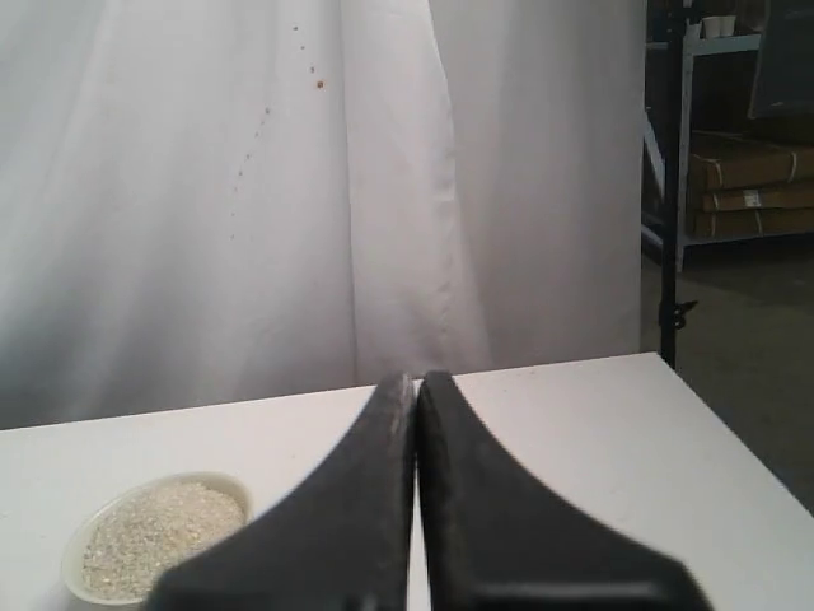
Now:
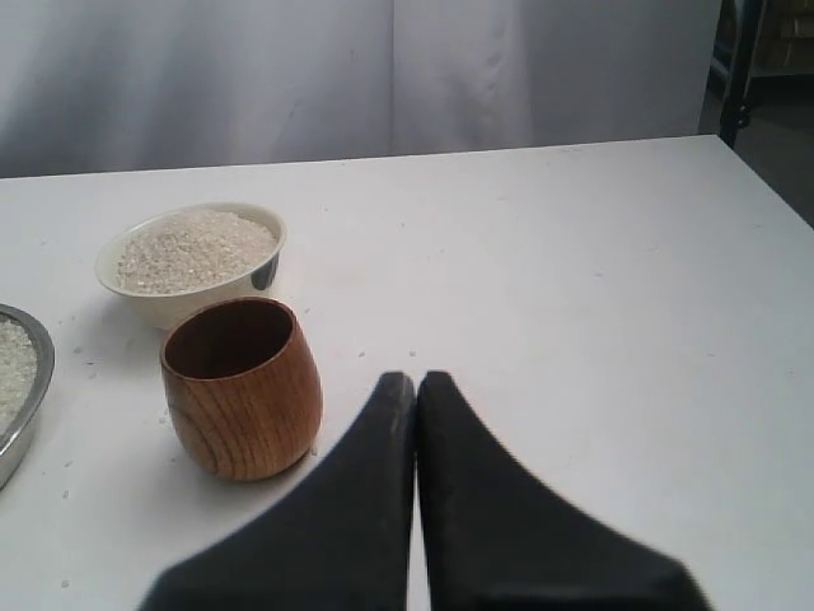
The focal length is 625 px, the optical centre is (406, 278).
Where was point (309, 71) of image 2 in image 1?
[275, 304]
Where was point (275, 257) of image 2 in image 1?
hidden
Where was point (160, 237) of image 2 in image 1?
[127, 525]
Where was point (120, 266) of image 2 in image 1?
[86, 559]
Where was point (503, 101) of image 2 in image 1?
[457, 321]
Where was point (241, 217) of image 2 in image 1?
[208, 488]
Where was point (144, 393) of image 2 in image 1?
out of view
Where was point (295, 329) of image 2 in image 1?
out of view
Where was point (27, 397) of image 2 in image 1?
out of view
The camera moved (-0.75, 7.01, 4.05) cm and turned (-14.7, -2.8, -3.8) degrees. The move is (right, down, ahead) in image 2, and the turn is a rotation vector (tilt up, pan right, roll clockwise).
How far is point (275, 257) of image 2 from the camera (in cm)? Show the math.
Match in image 1: hidden, so can't triangulate
Depth by eye ≈ 42.6 cm
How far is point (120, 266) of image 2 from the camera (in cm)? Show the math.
Match in image 1: (86, 559)
Lens distortion: small
With the camera's turn undone = (86, 559) rotated by (14.7, 2.8, 3.8) degrees = (133, 360)
Parallax in y = 360 − 266 = 94 px
Pixels from centre = 360 − 278 = 82 px
Depth = (focal length × move down − pixels from centre × move ahead) / parallax = (625 × 7.01 − 82 × 4.05) / 94 = (4381.25 − 332.1) / 94 = 4049.15 / 94 = 43.1 cm
